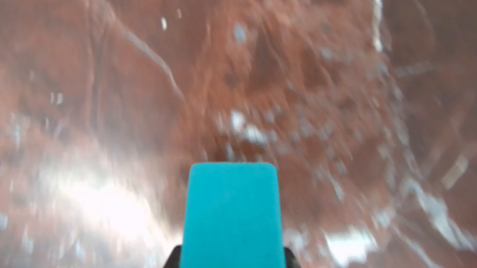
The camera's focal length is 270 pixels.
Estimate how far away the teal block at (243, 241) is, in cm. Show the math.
Actual span ≈ 2.9 cm
Opposite edges: (183, 241), (282, 241)
Apparent span = 282 - 183 = 99 px
Depth = focal length * actual span / apparent span = 270 * 2.9 / 99 = 7.9 cm
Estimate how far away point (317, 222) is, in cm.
11.3
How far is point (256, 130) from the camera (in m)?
0.105
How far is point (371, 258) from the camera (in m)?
0.117
